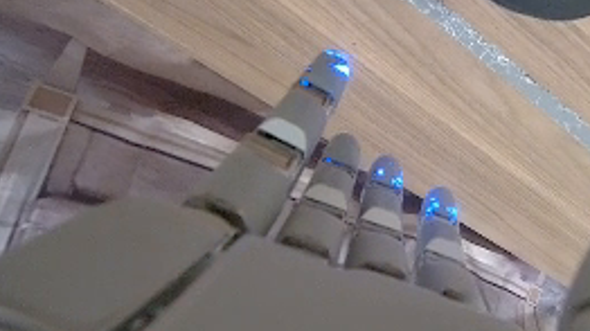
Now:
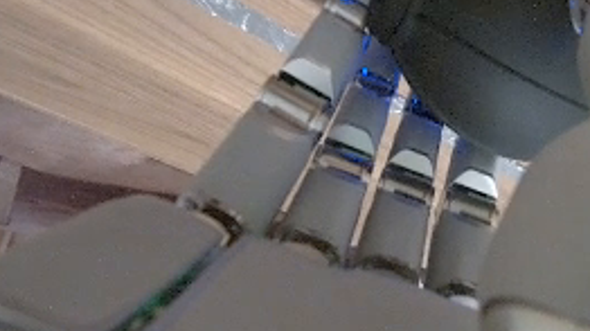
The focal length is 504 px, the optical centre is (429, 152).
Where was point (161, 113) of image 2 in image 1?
[215, 9]
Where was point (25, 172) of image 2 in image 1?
[90, 53]
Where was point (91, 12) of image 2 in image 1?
out of view
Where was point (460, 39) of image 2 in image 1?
out of view
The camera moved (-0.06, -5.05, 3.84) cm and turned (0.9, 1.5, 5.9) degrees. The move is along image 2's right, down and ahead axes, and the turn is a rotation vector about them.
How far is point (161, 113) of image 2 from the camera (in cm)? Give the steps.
Match in image 1: (215, 9)
Lens distortion: small, but non-square pixels can throw off triangulation
Depth ≈ 32.6 cm
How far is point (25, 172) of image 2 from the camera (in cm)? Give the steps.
Match in image 1: (90, 53)
Lens distortion: small, but non-square pixels can throw off triangulation
Depth ≈ 35.3 cm
